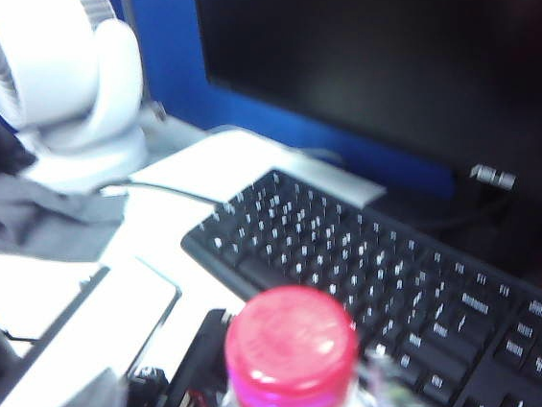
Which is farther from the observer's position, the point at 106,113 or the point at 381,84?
the point at 106,113

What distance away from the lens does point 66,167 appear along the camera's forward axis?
58.5 cm

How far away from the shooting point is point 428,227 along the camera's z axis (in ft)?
1.350

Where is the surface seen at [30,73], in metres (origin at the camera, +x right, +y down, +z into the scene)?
(-0.261, -0.141, 0.484)

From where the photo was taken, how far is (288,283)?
0.387m

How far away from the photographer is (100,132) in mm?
582

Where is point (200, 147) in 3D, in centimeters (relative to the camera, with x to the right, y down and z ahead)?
(-10.0, -8.1, 62.8)

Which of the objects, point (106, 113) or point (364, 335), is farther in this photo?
point (106, 113)

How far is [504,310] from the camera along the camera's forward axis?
0.342 metres

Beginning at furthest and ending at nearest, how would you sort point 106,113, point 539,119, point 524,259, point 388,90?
point 106,113 → point 524,259 → point 388,90 → point 539,119

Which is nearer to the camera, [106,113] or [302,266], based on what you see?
[302,266]

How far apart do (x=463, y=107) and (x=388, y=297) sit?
6.43 inches

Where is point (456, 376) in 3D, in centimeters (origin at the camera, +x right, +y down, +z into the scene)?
(13.3, 12.4, 31.1)

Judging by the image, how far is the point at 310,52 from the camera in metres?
0.363

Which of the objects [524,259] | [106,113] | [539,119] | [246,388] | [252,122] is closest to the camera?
[246,388]

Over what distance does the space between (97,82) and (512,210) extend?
47.3cm

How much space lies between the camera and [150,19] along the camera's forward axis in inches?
28.95

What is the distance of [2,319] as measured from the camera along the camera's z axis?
391mm

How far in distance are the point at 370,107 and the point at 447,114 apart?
63mm

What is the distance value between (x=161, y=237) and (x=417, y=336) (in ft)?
0.909

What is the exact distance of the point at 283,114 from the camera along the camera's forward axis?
0.616 metres

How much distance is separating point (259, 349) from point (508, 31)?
0.250 metres

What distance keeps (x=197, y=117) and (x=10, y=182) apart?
34.8 centimetres
